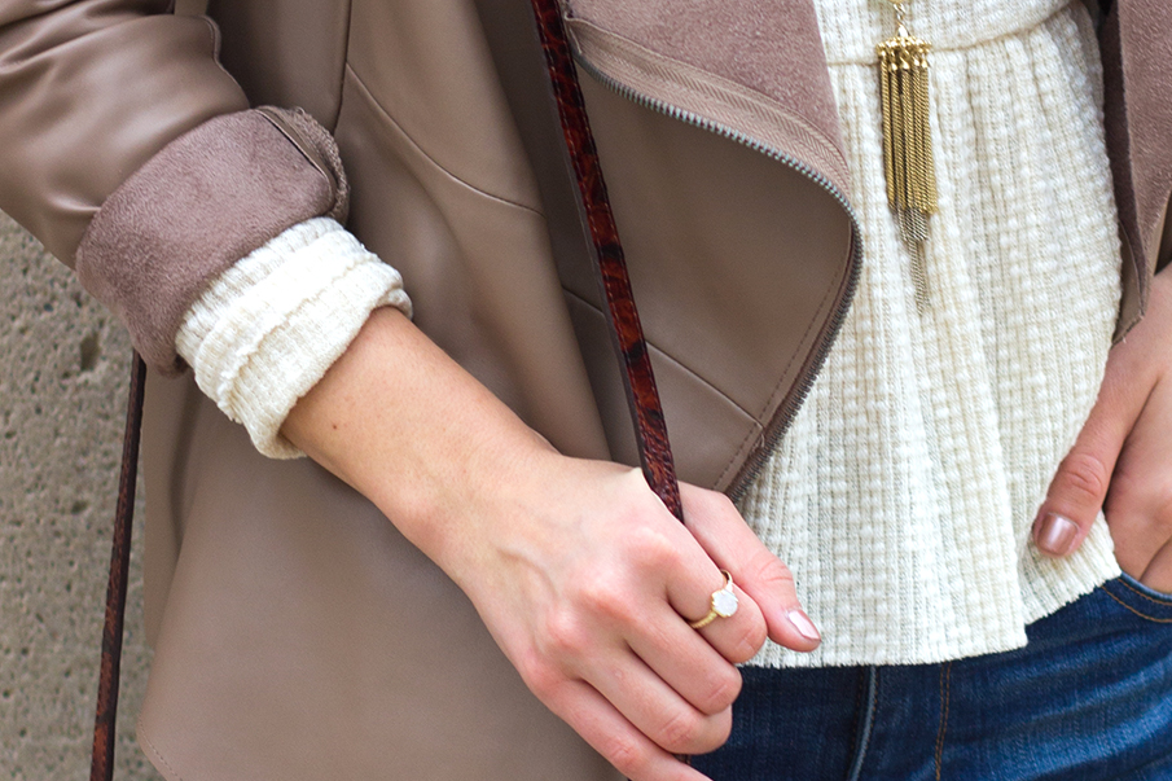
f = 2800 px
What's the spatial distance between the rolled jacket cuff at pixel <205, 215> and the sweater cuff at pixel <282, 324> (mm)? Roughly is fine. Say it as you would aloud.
forty-two millimetres

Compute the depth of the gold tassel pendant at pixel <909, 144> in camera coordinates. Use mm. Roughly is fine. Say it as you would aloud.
nine hundred seventy-one millimetres

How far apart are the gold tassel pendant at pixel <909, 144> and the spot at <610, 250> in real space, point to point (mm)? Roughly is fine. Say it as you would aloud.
one hundred thirteen millimetres

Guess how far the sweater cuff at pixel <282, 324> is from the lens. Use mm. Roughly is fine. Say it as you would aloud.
nine hundred ten millimetres

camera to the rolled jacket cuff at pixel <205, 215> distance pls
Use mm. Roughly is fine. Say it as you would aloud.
nine hundred five millimetres

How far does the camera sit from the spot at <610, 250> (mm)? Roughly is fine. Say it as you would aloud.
nine hundred forty-seven millimetres

